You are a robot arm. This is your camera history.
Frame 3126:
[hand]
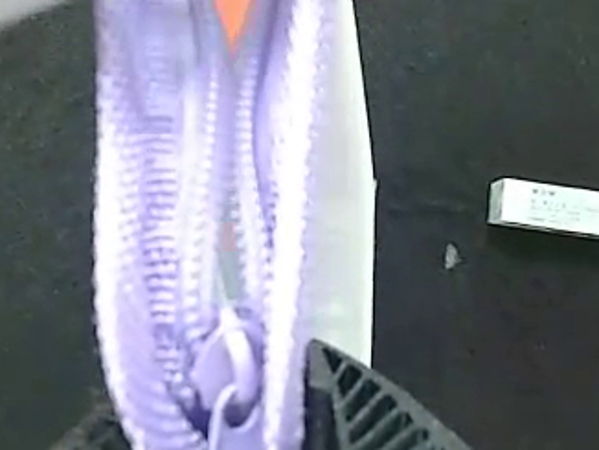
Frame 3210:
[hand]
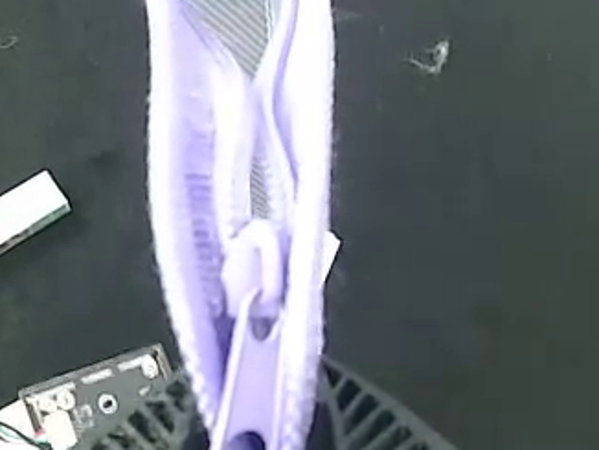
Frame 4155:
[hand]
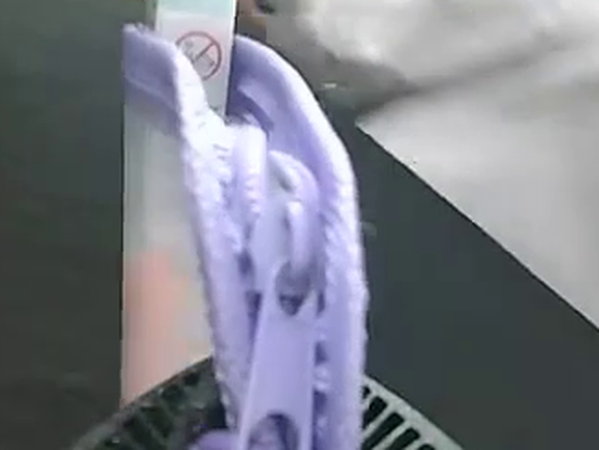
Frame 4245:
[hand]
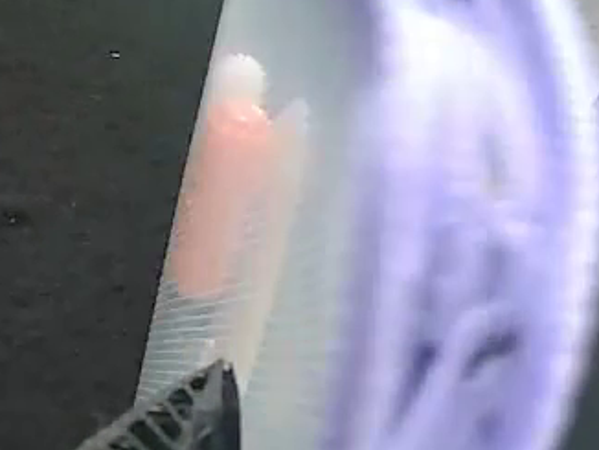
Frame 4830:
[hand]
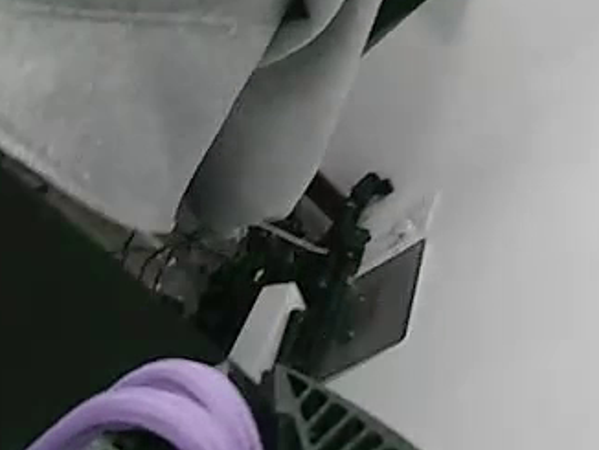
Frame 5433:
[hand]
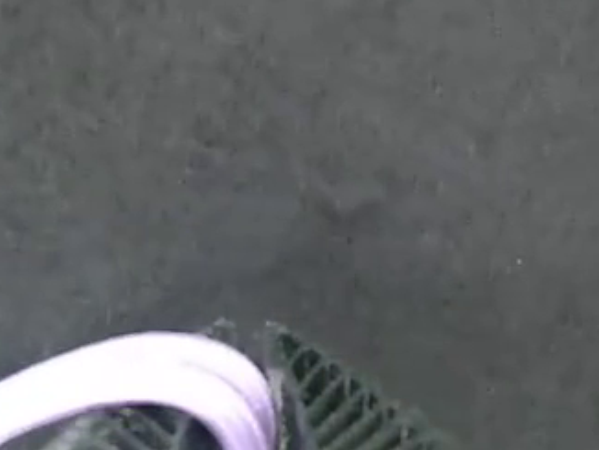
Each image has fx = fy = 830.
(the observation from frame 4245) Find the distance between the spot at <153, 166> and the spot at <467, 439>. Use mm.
Somewhere around 251 mm.
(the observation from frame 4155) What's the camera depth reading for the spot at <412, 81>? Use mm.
Its depth is about 584 mm.
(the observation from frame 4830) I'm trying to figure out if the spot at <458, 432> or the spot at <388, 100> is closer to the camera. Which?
The spot at <458, 432>.
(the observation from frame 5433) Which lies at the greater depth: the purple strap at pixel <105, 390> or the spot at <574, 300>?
My answer is the spot at <574, 300>.
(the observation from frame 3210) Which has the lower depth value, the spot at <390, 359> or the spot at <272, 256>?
the spot at <272, 256>
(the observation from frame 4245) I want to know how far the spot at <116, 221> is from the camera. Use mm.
Its depth is about 309 mm.
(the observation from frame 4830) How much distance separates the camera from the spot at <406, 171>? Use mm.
Roughly 1351 mm.
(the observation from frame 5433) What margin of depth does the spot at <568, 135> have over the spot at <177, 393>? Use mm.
38 mm farther.
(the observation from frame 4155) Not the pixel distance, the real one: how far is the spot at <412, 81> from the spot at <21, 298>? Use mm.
Straight line: 343 mm.
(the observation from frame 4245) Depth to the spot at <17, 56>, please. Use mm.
The depth is 335 mm.
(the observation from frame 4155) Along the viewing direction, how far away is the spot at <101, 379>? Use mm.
About 316 mm from the camera.
